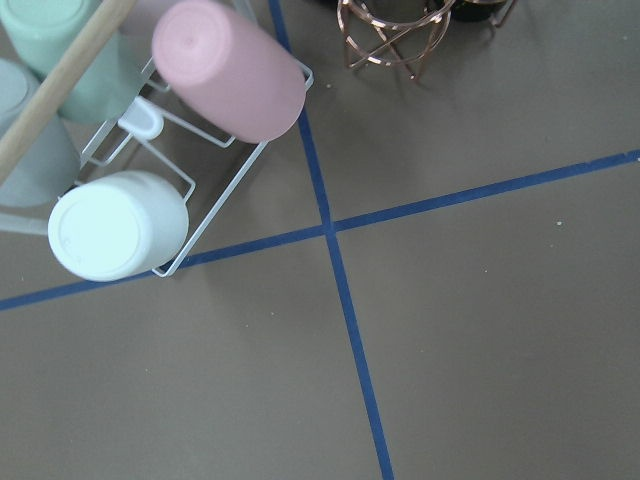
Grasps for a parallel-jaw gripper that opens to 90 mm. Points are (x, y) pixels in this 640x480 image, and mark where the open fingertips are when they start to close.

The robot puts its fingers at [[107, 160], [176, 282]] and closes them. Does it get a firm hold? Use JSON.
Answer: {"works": true}

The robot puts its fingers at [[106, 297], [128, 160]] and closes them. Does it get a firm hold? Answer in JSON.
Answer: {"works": true}

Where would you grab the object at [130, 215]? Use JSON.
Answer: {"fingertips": [[116, 296], [133, 162]]}

